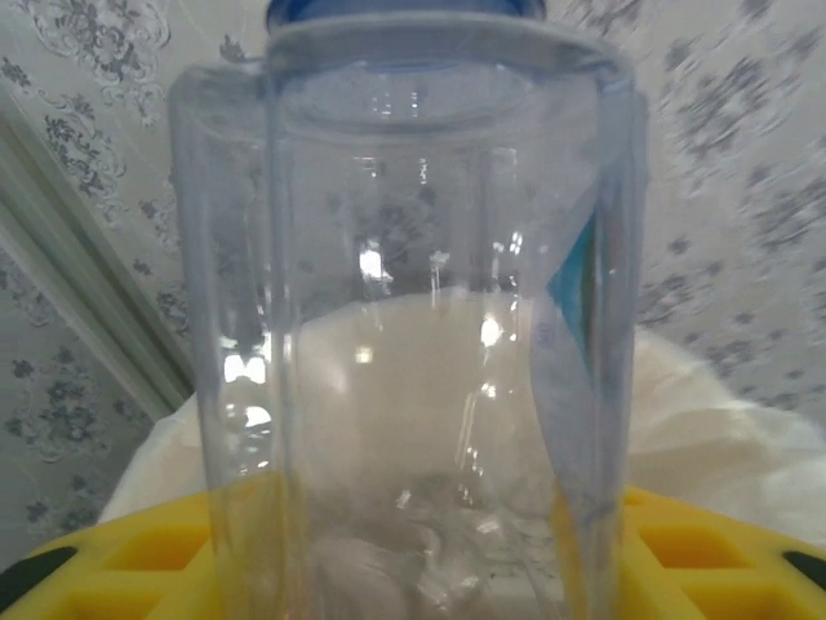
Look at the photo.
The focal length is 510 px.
How much distance separates the camera from the white bag at column 723, row 426 in m? Reply in plain English.
Roughly 0.193 m from the viewpoint.
How far to the left or right of where the gripper is pointing is the white bag at column 723, row 426 in m? Reply in plain English.
0.115 m to the right, more or less.
